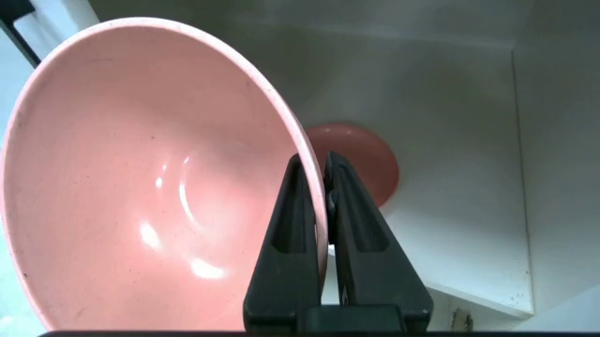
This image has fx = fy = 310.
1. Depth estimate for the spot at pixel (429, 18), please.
59.4 centimetres.
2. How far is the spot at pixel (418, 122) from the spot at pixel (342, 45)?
24.8 centimetres.
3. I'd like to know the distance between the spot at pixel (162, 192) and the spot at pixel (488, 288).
30.5 centimetres.
